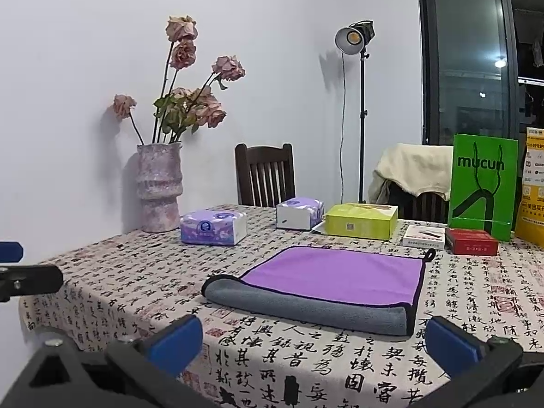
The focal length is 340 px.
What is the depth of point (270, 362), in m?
0.349
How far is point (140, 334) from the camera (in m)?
0.436
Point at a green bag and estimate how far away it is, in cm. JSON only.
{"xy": [484, 161], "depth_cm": 78.8}
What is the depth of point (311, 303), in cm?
44.5
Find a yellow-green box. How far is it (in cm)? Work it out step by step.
Pixel: (351, 219)
Endpoints: (325, 217), (396, 223)
Size in the image = sqrt((396 - 325)**2 + (223 - 217)**2) = 71 px
Actual size ~ 17.6 cm
Depth = focal length * actual size / size in the image = 340 * 17.6 / 71 = 84.3 cm
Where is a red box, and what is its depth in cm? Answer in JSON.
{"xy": [476, 243], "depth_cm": 69.7}
